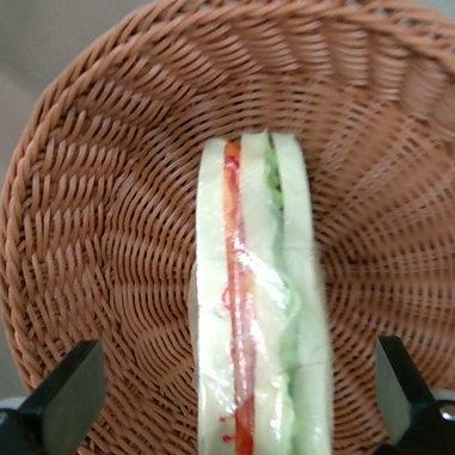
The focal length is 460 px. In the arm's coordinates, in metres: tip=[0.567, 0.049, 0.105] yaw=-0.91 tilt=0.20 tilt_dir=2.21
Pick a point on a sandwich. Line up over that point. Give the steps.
Sandwich: pixel (262, 300)
Going straight down, the gripper lands at: (244, 310)
Gap right in the picture ≈ 0.005 m
Gap up in the picture ≈ 0.002 m
Picture right, in the arm's axes = (cos(yaw), sin(yaw)) = (cos(-0.91), sin(-0.91)) = (0.614, -0.790)
Picture up, in the arm's axes = (-sin(yaw), cos(yaw)) = (0.790, 0.614)
Move = gap right × picture right + gap up × picture up = 0.005 × (0.614, -0.790) + 0.002 × (0.790, 0.614) = (0.005, -0.003) m
New position = tip + move = (0.567, 0.049) + (0.005, -0.003) = (0.572, 0.046) m
Distance to move = √(0.005² + (-0.003)²) = 0.006 m
Lined up to begin with (within 0.02 m)? 0.006 < 0.02, so yes
